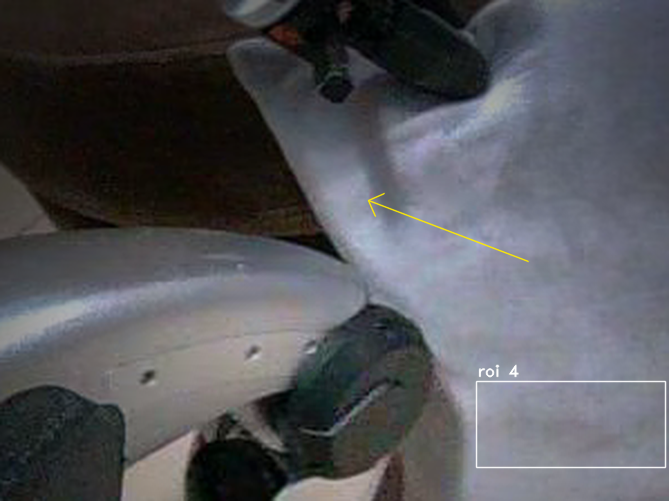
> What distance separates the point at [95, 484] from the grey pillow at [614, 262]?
37.0 centimetres
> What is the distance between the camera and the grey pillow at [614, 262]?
42.8 centimetres
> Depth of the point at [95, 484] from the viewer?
9.3 centimetres
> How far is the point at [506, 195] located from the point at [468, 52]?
6.6 centimetres
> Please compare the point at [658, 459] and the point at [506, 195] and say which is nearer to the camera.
The point at [506, 195]
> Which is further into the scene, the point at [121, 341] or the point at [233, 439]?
The point at [233, 439]
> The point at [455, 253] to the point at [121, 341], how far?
17.1 centimetres
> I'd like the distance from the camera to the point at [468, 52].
38.6 centimetres
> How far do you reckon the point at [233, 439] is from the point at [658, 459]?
25.1 centimetres
